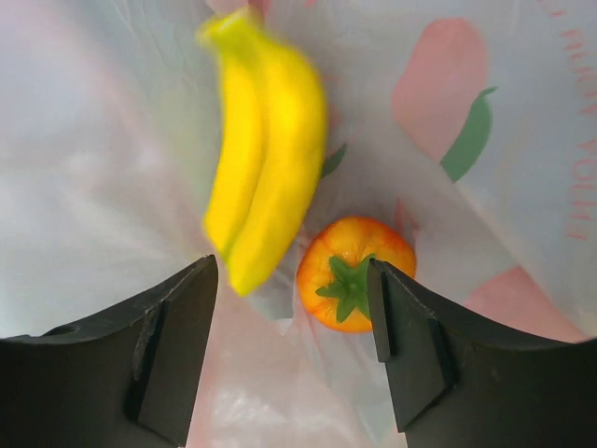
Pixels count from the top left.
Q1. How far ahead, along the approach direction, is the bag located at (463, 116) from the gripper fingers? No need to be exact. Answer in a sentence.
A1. Depth-wise, along the approach, the bag located at (463, 116) lies in front of the fingers by 0.13 m.

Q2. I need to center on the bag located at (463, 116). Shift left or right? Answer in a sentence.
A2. The side of the gripper that the bag located at (463, 116) is on is the right.

